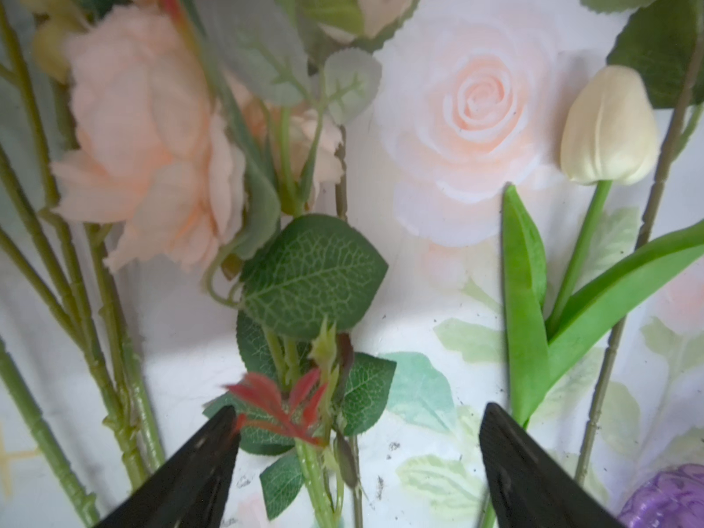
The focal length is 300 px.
Question: How far forward, along the gripper's axis, is the bare stem at [684, 100] from the tips of the jaws? Reply in plain English.
Answer: Something like 7.4 centimetres.

Question: How far left or right, up or down, and forward or back must the fingertips move to reach the green stem at [83, 499]? Reply in plain English.
Answer: Roughly 11.1 centimetres left, 4.6 centimetres down and 0.2 centimetres forward.

Question: Would you say the bare stem at [684, 100] is left or right of the gripper? Reply in plain English.
Answer: Right, I think.

